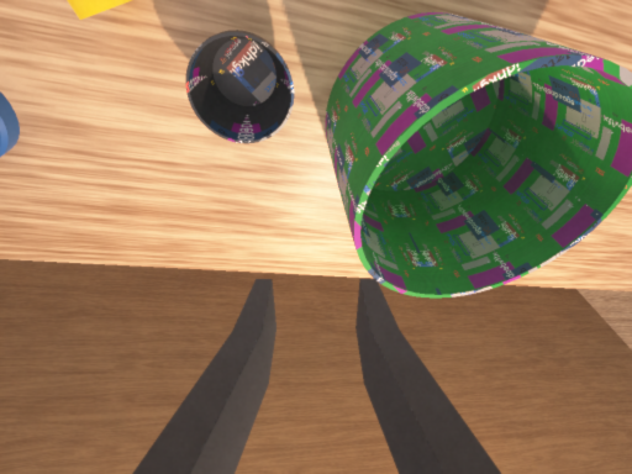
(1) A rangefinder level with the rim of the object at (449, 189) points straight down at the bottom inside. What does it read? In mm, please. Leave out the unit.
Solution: 146
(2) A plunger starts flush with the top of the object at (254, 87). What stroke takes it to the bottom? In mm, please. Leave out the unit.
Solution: 48
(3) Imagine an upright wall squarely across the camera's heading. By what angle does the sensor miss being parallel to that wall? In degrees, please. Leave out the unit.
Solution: 47
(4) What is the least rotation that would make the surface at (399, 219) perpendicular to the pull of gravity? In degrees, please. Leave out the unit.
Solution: 89
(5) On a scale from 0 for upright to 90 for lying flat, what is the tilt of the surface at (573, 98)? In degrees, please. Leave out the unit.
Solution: 1
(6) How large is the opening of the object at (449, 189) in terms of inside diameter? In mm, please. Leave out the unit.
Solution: 170
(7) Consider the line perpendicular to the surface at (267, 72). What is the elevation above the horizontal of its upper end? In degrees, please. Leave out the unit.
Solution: 90
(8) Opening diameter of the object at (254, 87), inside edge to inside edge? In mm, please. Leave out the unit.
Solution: 72
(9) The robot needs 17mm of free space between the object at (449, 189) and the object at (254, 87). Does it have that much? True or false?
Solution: true
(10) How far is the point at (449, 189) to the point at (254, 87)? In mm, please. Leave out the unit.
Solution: 223
